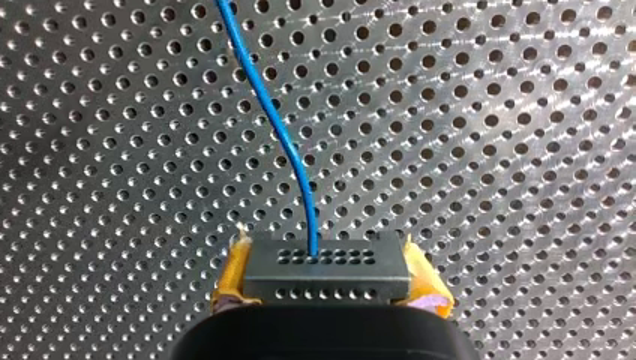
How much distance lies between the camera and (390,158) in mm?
307

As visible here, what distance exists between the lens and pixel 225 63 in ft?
0.97

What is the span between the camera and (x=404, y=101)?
292mm

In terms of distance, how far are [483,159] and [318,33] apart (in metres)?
0.14

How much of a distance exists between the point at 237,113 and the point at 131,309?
19.7cm

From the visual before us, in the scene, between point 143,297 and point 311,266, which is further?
point 143,297

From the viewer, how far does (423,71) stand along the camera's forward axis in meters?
0.28

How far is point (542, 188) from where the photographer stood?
0.31 meters

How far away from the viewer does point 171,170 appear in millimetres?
328

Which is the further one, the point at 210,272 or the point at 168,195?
the point at 210,272

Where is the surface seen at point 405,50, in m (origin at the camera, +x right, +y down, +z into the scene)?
(0.053, -0.088, 0.280)

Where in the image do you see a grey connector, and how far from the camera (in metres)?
[326, 261], 0.118 metres

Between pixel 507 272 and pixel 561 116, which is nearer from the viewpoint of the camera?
pixel 561 116

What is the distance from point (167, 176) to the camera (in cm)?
32.7

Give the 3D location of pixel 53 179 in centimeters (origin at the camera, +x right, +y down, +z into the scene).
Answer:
(-19.8, -1.0, 33.6)

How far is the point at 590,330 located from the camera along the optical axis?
345mm

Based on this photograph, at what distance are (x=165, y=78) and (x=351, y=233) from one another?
0.17 meters

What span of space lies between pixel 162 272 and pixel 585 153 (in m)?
0.32
